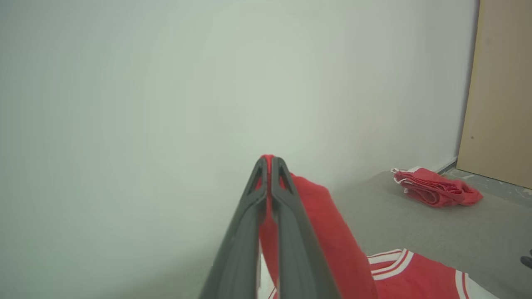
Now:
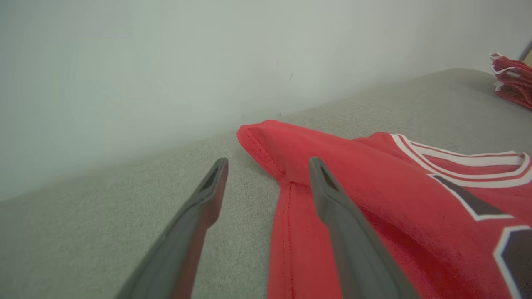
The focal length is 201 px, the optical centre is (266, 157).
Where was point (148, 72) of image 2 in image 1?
[167, 219]
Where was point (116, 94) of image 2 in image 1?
[145, 236]
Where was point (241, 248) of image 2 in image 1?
out of view
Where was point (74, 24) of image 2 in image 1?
[125, 201]
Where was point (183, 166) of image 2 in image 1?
[190, 289]
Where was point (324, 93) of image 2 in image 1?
hidden
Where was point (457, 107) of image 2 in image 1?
[373, 213]
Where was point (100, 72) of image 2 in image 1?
[137, 225]
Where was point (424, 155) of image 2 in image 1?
hidden
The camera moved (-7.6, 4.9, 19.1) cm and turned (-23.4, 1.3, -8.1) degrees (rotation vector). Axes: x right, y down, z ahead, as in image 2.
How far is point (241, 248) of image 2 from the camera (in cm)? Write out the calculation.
In image 1: out of view, so can't triangulate
Depth by eye ≈ 16.3 cm
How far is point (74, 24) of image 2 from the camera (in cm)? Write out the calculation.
In image 1: (125, 201)
Lens distortion: too large to triangulate
Depth by eye ≈ 25.4 cm
